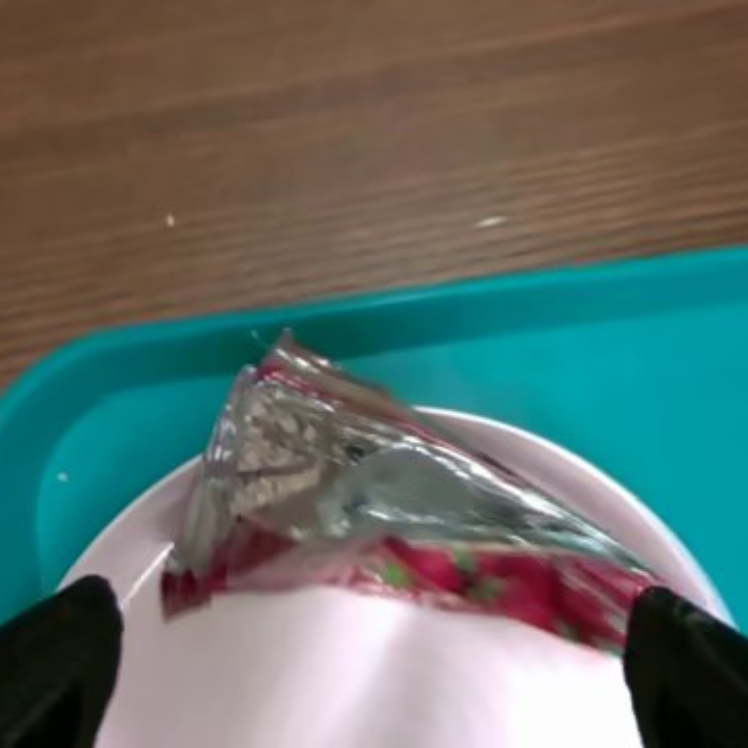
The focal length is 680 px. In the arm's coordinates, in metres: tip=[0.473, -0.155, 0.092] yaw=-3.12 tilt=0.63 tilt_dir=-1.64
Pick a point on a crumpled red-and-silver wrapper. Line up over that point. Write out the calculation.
Crumpled red-and-silver wrapper: at (375, 499)
Spot straight below the gripper: (352, 562)
Error right in the picture ≈ 0.004 m
Error up in the picture ≈ 0.015 m
Picture right, in the arm's axes = (cos(yaw), sin(yaw)) = (cos(-3.12), sin(-3.12)) = (-1.000, -0.022)
Picture up, in the arm's axes = (-sin(yaw), cos(yaw)) = (0.022, -1.000)
Move = error right × picture right + error up × picture up = 0.004 × (-1.000, -0.022) + 0.015 × (0.022, -1.000) = (-0.004, -0.015) m
Target = tip + move = (0.473, -0.155) + (-0.004, -0.015) = (0.469, -0.170) m
Distance to move = √((-0.004)² + (-0.015)²) = 0.016 m
Lined up before moving (within 0.02 m)? 0.016 < 0.02, so yes
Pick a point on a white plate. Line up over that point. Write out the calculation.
White plate: at (395, 655)
Spot straight below the gripper: (352, 562)
Error right in the picture ≈ 0.012 m
Error up in the picture ≈ -0.025 m
Picture right, in the arm's axes = (cos(yaw), sin(yaw)) = (cos(-3.12), sin(-3.12)) = (-1.000, -0.022)
Picture up, in the arm's axes = (-sin(yaw), cos(yaw)) = (0.022, -1.000)
Move = error right × picture right + error up × picture up = 0.012 × (-1.000, -0.022) + (-0.025) × (0.022, -1.000) = (-0.013, 0.025) m
Target = tip + move = (0.473, -0.155) + (-0.013, 0.025) = (0.460, -0.130) m
Distance to move = √((-0.013)² + 0.025²) = 0.028 m
Lined up before moving (within 0.02 m)? 0.028 ≥ 0.02, so no
